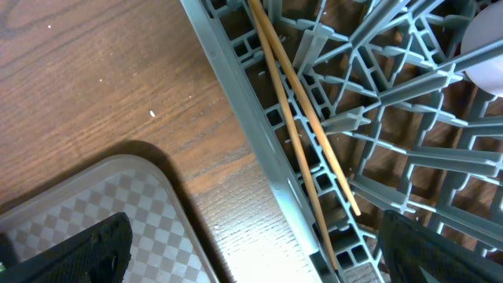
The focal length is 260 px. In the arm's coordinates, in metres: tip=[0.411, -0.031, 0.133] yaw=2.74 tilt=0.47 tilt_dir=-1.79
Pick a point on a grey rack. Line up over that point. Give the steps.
Grey rack: at (438, 75)
Spot straight below the gripper: (263, 183)
Offset right in the image ~ 0.108 m
Offset up in the image ~ 0.078 m
Image right, in the arm's axes = (cos(yaw), sin(yaw)) = (cos(2.74), sin(2.74)) = (-0.920, 0.391)
Image up, in the arm's axes = (-sin(yaw), cos(yaw)) = (-0.391, -0.920)
Move = offset right * image right + offset up * image up = 0.108 * (-0.920, 0.391) + 0.078 * (-0.391, -0.920) = (-0.130, -0.030) m
Target = tip + move = (0.411, -0.031) + (-0.130, -0.030) = (0.281, -0.061) m
Distance to move = sqrt((-0.130)**2 + (-0.030)**2) = 0.133 m
Lined up before the move (within 0.02 m)? 0.133 >= 0.02, so no
